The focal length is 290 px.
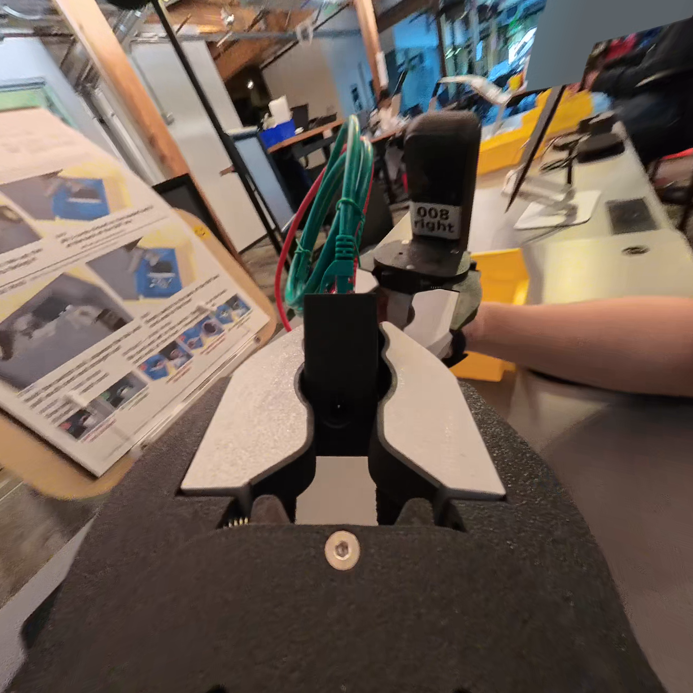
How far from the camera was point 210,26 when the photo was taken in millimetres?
4297

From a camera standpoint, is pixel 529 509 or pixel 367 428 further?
pixel 367 428

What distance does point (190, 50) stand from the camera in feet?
14.285

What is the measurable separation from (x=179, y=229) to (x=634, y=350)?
1.816 ft

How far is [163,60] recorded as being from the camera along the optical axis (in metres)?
4.066

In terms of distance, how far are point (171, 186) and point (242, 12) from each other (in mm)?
5835

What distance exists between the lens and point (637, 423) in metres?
0.308

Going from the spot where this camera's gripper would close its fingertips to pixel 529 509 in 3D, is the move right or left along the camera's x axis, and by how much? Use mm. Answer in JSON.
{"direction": "right", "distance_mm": 39}

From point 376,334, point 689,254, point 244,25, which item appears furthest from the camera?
point 244,25

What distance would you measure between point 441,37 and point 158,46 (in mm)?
4390

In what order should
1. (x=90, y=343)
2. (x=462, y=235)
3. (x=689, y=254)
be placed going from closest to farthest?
(x=462, y=235), (x=90, y=343), (x=689, y=254)

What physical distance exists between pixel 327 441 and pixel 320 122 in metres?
3.327

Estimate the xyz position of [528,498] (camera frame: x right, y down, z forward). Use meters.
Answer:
(0.039, 0.032, 0.062)

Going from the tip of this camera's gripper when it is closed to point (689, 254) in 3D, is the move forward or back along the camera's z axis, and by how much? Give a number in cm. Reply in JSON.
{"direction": "forward", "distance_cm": 33.1}

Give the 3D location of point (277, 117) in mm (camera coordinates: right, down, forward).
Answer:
(-497, -1647, 2091)

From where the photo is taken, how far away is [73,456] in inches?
11.62

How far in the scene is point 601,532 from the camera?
0.251 metres

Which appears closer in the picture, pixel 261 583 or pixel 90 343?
pixel 261 583

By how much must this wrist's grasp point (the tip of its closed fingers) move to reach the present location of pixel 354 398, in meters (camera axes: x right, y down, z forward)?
(0.004, 0.025, -0.051)

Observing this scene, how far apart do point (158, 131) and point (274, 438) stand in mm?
3292

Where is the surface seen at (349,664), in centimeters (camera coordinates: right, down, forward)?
(0.0, 4.2, 3.8)

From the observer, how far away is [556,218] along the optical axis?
790 millimetres

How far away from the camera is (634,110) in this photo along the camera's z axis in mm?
1341

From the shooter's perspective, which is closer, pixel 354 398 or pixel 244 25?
pixel 354 398

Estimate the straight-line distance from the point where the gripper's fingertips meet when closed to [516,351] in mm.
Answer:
227

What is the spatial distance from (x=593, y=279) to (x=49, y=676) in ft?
2.246

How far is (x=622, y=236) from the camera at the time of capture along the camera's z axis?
1.887 feet
